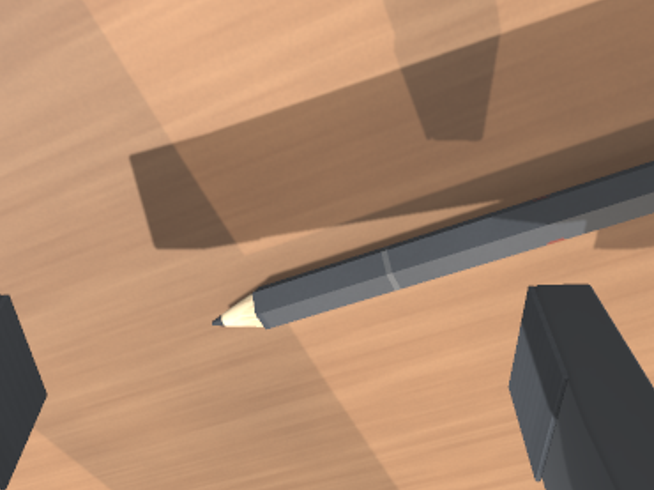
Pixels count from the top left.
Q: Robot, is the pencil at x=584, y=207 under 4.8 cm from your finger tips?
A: no
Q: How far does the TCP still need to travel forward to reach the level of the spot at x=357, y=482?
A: 3.7 cm
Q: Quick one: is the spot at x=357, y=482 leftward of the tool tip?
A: no
